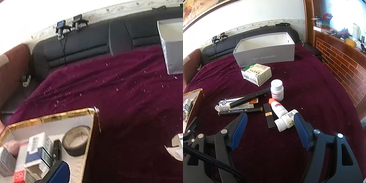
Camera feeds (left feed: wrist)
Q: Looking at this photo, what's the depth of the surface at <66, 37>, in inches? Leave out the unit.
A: 59.5
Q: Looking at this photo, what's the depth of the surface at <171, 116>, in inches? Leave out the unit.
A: 10.4
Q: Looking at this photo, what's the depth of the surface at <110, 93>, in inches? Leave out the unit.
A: 15.9
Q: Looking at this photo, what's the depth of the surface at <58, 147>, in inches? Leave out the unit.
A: 11.0
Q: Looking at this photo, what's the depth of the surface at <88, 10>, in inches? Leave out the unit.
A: 61.3
